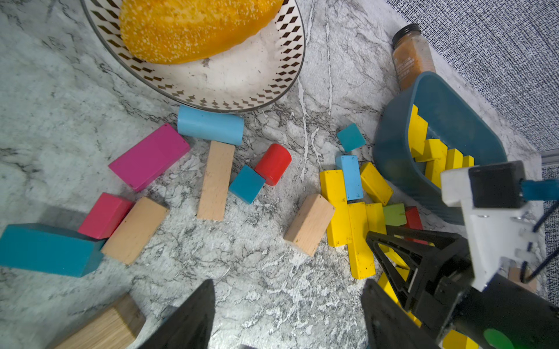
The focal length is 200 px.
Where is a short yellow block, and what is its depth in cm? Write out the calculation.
Location: (377, 188)
Endpoints: (360, 167), (387, 201)
Size in pixels = √((387 - 360)² + (201 - 167)²) = 43 px
Actual size ≈ 6.2 cm
Depth = focal length × actual size / size in pixels = 200 × 6.2 / 43 = 28.8 cm
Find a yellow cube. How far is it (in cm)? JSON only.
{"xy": [362, 257], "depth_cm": 24.9}
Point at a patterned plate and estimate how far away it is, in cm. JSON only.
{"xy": [235, 81], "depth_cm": 22.3}
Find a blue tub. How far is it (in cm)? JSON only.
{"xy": [457, 125], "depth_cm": 34.2}
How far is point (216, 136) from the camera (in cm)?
19.2
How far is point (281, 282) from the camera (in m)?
0.219
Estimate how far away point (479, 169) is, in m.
0.145
